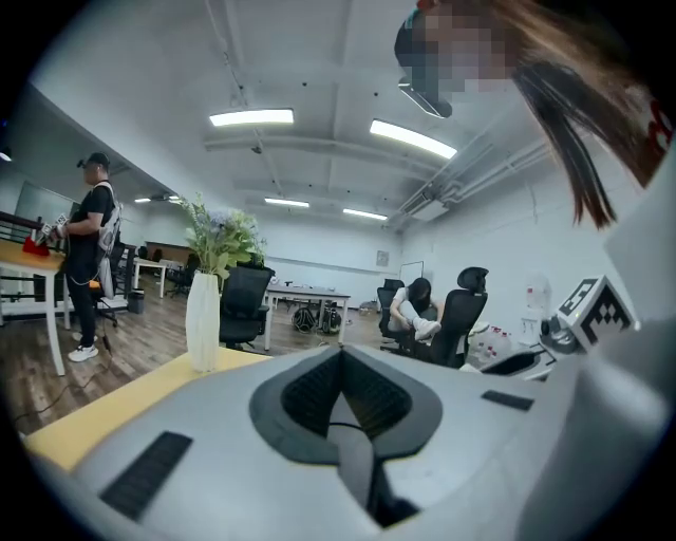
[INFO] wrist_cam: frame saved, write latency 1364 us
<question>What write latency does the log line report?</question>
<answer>The log line reports a write latency of 1364 us.</answer>
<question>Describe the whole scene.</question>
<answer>This is a wide fisheye view of an indoor workspace with a wooden floor, white walls and bright ceiling lights. A white vase of flowers stands on a yellowish table, with desks and black office chairs behind it. One person stands on the left, another sits hunched on a chair, and a third leans in close at the top right.</answer>
<question>Could you work out the distance between the plant at x=203, y=317 and point x=263, y=211? I need it in m.</question>
<answer>Looks like 5.59 metres.</answer>
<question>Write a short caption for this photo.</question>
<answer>Fisheye view of a busy workspace</answer>
<question>Estimate the camera's range to the plant at x=203, y=317. I need it in m.</question>
<answer>The camera is 0.26 metres from the plant at x=203, y=317.</answer>
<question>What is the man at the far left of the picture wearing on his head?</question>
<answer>He is wearing a dark cap.</answer>
